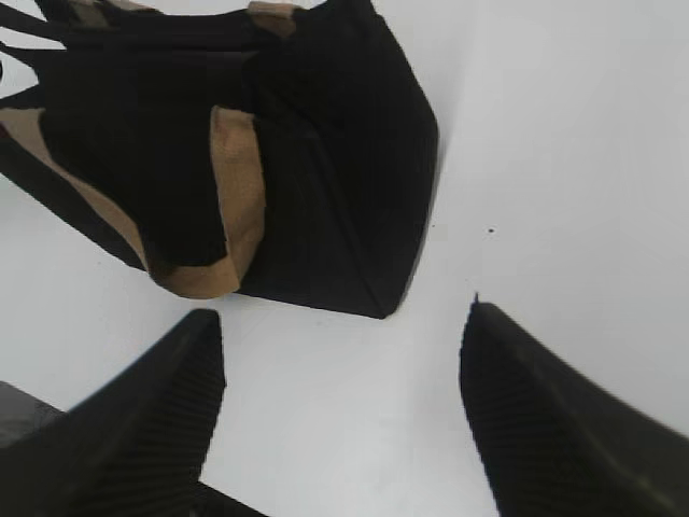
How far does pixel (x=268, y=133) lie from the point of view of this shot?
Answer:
24.3cm
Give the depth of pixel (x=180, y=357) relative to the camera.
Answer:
9.4cm
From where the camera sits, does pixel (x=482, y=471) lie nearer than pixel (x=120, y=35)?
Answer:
Nope
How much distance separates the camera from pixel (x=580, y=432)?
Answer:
7.1cm
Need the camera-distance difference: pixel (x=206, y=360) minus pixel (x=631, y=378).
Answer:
-22.2cm
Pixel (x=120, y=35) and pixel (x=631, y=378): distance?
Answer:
34.8cm
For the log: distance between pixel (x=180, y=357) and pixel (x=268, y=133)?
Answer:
16.5cm
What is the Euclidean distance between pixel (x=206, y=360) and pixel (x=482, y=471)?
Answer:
28.4cm
